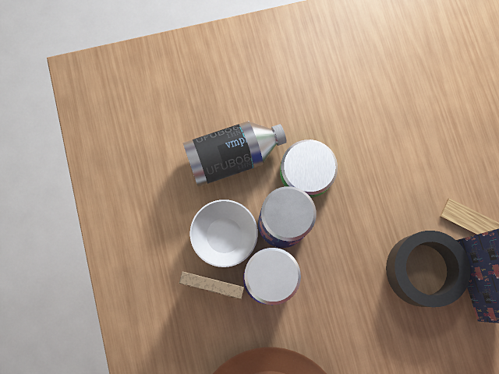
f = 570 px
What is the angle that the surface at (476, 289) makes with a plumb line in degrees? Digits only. 0
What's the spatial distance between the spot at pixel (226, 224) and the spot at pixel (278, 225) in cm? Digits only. 12.8
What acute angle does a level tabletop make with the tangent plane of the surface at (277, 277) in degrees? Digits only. 0
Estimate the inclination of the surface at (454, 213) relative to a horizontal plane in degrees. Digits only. 0
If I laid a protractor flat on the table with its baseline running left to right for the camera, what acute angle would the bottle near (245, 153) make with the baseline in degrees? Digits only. 20
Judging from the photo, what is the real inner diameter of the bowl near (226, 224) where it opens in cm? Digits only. 9.4
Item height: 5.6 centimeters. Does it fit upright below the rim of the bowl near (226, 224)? No
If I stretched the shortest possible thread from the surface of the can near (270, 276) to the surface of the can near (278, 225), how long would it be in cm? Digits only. 1.2
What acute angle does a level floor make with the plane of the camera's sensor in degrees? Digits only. 11
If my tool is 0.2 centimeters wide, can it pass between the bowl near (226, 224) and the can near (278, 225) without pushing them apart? Yes
